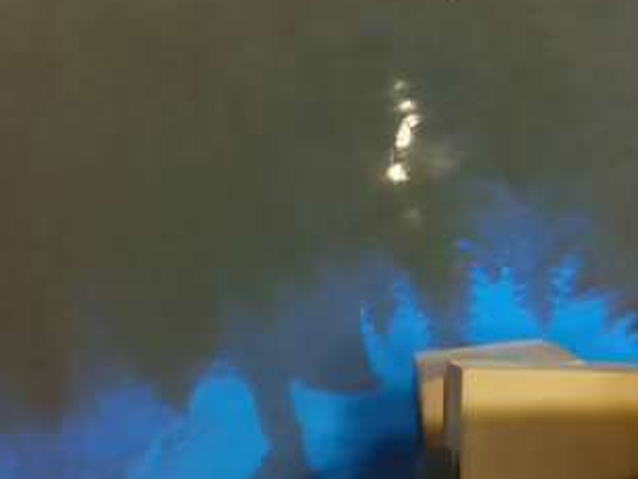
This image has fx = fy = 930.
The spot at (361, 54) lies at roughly 14 inches from the camera.
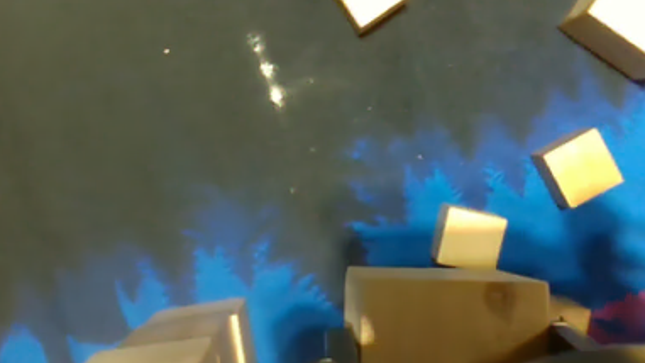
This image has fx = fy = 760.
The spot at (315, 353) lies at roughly 17 inches from the camera.
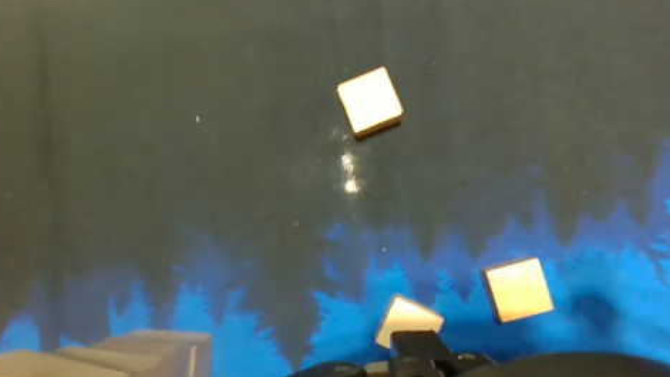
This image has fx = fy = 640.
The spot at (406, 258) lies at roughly 16 inches from the camera.
